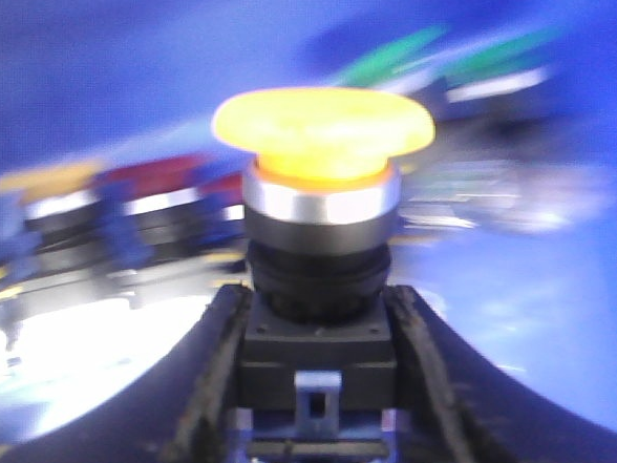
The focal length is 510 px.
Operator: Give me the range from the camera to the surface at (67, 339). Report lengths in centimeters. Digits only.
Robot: 20.2
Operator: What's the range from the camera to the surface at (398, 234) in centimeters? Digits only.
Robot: 24.4
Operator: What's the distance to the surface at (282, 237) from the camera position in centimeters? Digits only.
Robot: 9.3
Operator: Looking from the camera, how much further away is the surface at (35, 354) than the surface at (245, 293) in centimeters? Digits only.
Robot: 8.9
